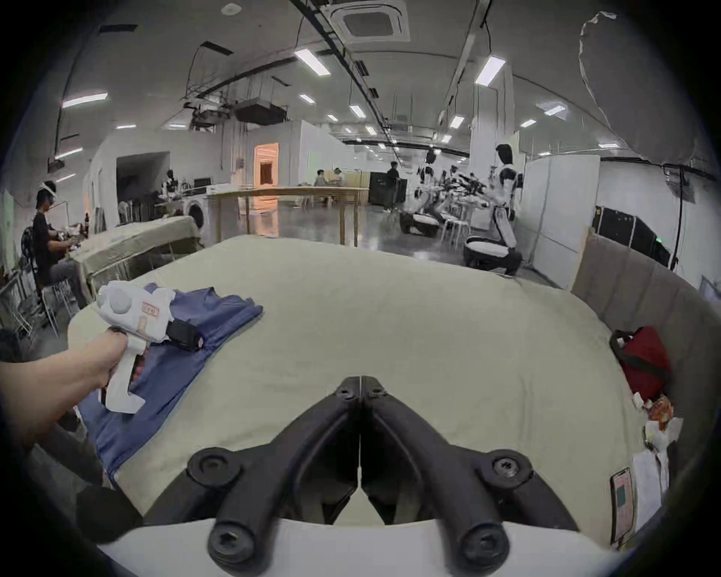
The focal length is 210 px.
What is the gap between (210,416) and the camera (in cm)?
23.2

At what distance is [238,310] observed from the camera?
46.3 cm

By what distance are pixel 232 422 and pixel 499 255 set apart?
252.2 centimetres

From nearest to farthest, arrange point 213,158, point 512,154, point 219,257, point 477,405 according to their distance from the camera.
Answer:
point 477,405 < point 219,257 < point 512,154 < point 213,158

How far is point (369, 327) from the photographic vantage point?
19.04 inches

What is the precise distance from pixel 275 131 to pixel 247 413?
27.007 feet

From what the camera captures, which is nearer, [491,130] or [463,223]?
[463,223]

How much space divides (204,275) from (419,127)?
863.9 cm

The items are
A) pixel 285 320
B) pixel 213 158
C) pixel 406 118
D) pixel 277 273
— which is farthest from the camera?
pixel 406 118

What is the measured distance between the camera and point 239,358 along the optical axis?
0.351 m

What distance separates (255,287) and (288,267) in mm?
185

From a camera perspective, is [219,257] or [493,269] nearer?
[219,257]

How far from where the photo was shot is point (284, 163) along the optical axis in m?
6.110

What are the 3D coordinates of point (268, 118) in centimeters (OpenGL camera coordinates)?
(-299.5, 553.0, -501.8)

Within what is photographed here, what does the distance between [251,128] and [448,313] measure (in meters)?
8.883

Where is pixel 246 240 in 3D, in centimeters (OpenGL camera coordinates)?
(-66.9, 28.3, -111.9)

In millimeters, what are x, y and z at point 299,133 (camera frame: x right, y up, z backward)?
(-1981, 5009, -5533)

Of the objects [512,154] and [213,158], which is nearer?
[512,154]

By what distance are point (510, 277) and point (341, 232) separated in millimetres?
1431

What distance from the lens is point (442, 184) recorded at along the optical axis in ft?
10.714

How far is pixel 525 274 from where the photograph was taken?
2329mm

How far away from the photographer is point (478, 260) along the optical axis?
7.010 feet

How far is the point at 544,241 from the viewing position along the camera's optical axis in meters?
2.231
